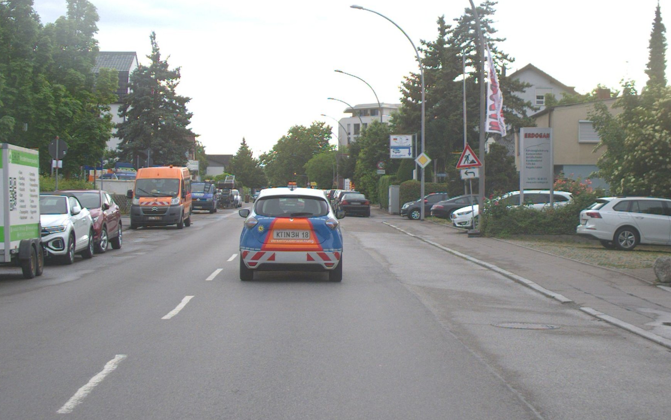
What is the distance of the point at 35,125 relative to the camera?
4751cm

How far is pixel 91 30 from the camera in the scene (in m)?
56.3

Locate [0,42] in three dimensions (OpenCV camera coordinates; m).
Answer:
(-11.94, -5.92, 46.84)

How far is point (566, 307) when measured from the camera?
18534 mm

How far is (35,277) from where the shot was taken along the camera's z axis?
901 inches

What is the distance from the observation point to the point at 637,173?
4193 centimetres

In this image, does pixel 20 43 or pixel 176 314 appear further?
pixel 20 43

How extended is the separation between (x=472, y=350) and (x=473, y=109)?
62.5 meters

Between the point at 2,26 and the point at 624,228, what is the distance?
23832 mm

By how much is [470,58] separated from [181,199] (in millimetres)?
30151

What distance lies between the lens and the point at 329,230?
68.6 ft

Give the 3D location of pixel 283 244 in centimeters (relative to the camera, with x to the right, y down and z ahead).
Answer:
(-83, 55, 2082)

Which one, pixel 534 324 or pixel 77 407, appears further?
pixel 534 324

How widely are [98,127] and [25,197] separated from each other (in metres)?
32.7

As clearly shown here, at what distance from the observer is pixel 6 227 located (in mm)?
22111

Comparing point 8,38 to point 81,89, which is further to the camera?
point 81,89

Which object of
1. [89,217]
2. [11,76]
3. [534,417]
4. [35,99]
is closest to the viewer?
[534,417]

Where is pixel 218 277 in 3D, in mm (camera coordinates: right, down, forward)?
(-2012, 1141, 22590)

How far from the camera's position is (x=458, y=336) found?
46.8 feet

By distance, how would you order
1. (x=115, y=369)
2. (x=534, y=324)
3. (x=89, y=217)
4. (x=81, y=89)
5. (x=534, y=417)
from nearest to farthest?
1. (x=534, y=417)
2. (x=115, y=369)
3. (x=534, y=324)
4. (x=89, y=217)
5. (x=81, y=89)

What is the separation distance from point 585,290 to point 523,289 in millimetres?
1032

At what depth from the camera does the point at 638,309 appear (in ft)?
60.1

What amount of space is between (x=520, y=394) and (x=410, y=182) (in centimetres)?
6914
